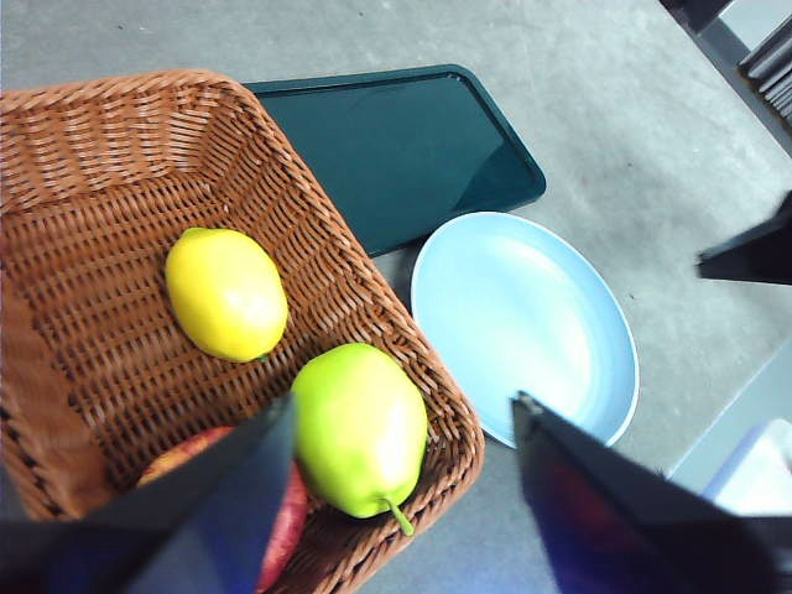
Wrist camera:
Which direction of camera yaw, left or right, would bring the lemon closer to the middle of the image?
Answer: left
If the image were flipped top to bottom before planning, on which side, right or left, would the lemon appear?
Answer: left
